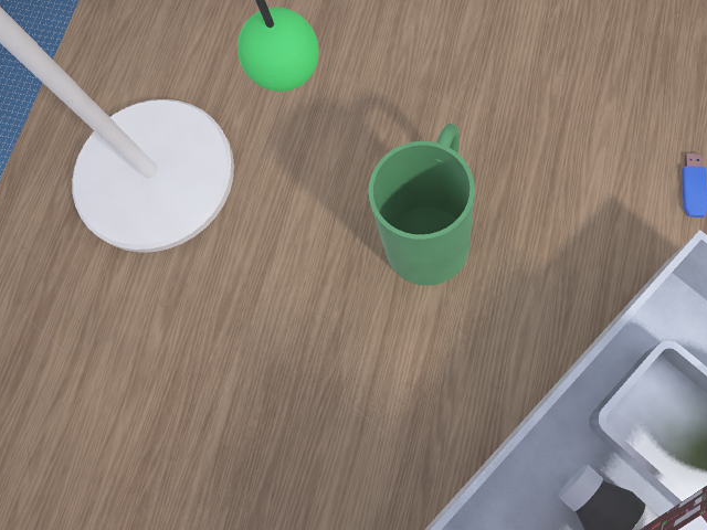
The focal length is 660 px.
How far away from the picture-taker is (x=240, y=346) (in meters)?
0.530

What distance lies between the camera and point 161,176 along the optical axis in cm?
56.8

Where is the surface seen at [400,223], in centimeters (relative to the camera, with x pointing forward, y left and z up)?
(53.6, -3.8, 3.4)

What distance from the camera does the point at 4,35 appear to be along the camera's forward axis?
1.265 ft

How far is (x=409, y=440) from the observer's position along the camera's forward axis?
0.491 m

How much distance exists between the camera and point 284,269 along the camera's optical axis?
1.783 feet

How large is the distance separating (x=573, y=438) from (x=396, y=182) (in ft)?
0.743

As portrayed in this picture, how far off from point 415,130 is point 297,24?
0.277 m

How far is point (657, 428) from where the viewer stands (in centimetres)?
46.2

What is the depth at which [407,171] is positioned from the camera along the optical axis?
468mm

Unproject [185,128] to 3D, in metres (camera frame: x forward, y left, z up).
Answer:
(0.579, 0.145, 0.118)

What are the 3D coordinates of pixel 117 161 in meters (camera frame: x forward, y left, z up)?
(0.578, 0.202, 0.089)

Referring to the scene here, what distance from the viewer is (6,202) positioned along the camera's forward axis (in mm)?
598

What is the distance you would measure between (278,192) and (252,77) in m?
0.258

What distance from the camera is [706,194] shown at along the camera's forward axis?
50.4 centimetres

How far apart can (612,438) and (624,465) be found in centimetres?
3.9

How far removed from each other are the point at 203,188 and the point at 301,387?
18.5 cm
